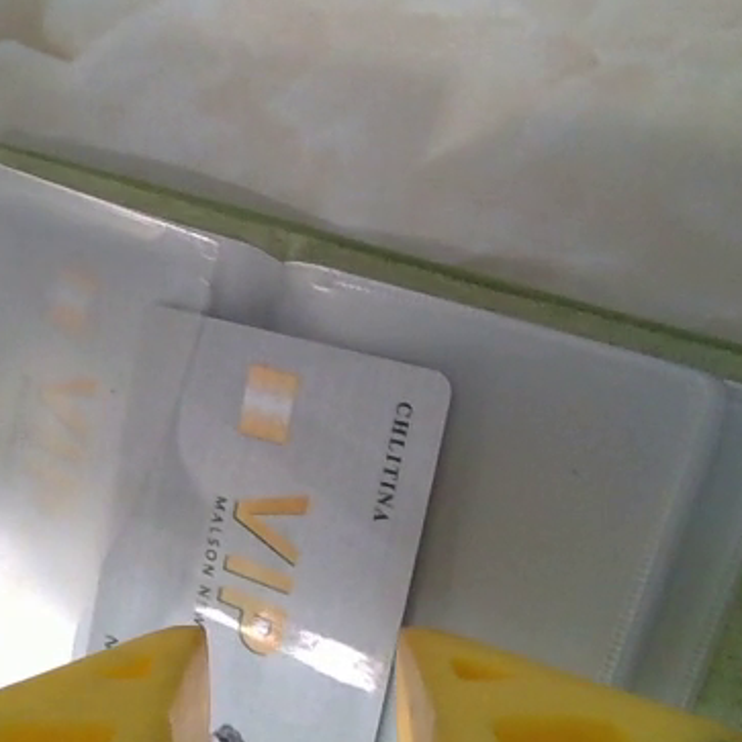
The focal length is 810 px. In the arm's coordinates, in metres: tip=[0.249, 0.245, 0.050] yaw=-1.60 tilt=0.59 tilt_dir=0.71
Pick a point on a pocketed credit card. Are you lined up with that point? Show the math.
Pocketed credit card: pixel (279, 497)
Going straight down, the gripper lands at: (384, 594)
Offset right in the picture ≈ -0.017 m
Offset up in the picture ≈ 0.013 m
Picture right, in the arm's axes = (cos(yaw), sin(yaw)) = (cos(-1.60), sin(-1.60)) = (-0.029, -1.000)
Picture up, in the arm's axes = (-sin(yaw), cos(yaw)) = (1.000, -0.029)
Move = offset right · picture right + offset up · picture up = -0.017 · (-0.029, -1.000) + 0.013 · (1.000, -0.029) = (0.013, 0.017) m
New position = tip + move = (0.249, 0.245) + (0.013, 0.017) = (0.262, 0.262) m
Length of the move = √(0.013² + 0.017²) = 0.021 m
Lined up (within 0.02 m)? 0.021 ≥ 0.02, so no
